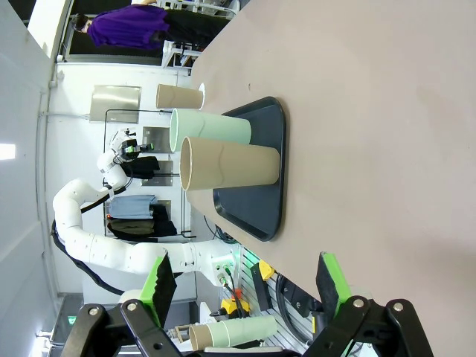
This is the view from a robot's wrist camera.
I'm curious how wide the tan cup at (230, 167) is.
1: 2.9 inches
2: 2.0 inches

1

How long would the tan cup at (230, 167) be if I held it up to a ruler?
1: 18.8 inches
2: 6.6 inches
3: 3.9 inches
4: 11.2 inches

2

Which has more distance from the camera: the mint cup at (212, 128) or the tan cup at (230, 167)?
1: the mint cup
2: the tan cup

1

